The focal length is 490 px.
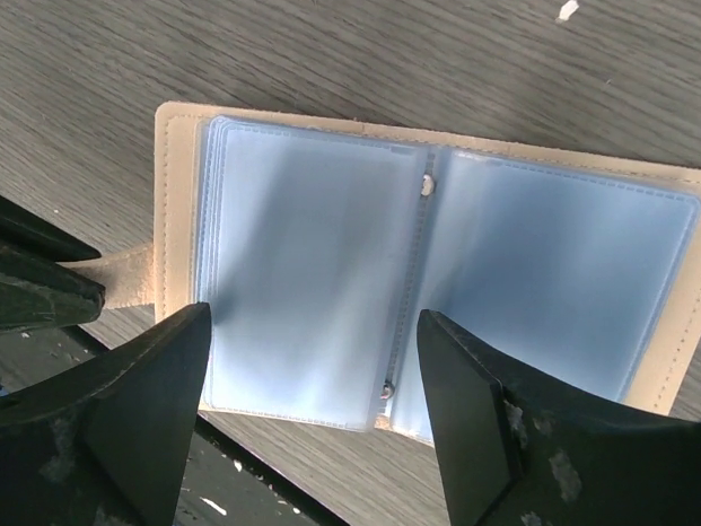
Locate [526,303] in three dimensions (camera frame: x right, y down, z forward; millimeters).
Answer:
(50, 11, 142)

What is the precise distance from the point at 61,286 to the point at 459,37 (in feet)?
0.412

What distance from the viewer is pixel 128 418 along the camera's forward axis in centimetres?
8.6

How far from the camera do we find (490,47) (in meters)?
0.135

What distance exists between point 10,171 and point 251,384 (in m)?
0.150

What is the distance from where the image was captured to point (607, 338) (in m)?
0.139

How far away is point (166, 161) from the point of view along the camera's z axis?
13.9 centimetres

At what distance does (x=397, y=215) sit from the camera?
14.1cm

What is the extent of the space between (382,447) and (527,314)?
7.7 centimetres

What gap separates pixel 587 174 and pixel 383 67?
6.4 cm

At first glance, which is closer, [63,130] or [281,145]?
[281,145]

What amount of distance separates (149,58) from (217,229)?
0.247 ft

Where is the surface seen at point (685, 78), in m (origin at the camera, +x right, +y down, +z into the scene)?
(0.082, -0.045, 0.124)

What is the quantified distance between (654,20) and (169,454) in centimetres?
15.6

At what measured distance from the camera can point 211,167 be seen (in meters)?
0.137

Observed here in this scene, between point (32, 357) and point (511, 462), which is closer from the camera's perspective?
point (511, 462)

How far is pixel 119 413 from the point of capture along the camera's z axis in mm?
82

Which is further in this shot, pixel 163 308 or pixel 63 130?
pixel 63 130

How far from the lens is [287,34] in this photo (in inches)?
5.97

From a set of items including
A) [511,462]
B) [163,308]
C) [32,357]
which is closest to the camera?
[511,462]

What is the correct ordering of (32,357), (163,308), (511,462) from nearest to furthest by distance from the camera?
(511,462) → (163,308) → (32,357)

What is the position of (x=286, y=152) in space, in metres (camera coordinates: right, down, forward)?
(-0.018, -0.031, 0.135)

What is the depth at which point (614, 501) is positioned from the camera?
0.187ft
